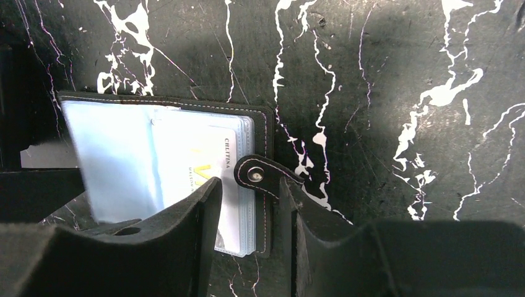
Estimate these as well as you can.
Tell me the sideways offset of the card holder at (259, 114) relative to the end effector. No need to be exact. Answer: Right 6 mm
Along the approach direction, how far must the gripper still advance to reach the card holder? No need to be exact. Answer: 27 mm
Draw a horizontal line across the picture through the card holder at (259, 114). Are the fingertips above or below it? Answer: Below
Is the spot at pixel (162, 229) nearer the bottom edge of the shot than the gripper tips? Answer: Yes
